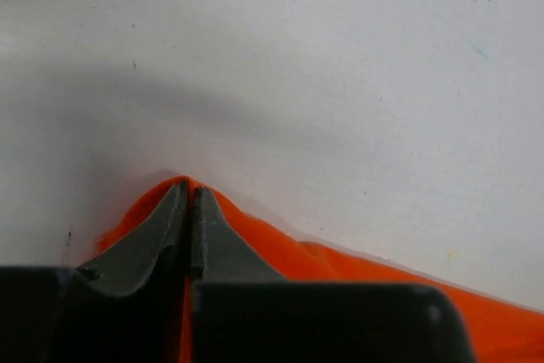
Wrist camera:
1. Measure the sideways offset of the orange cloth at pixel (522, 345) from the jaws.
9 in to the right
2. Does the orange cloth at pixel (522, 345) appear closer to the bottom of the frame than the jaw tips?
yes
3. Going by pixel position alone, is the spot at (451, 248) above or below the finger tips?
below
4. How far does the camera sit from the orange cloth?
12 in
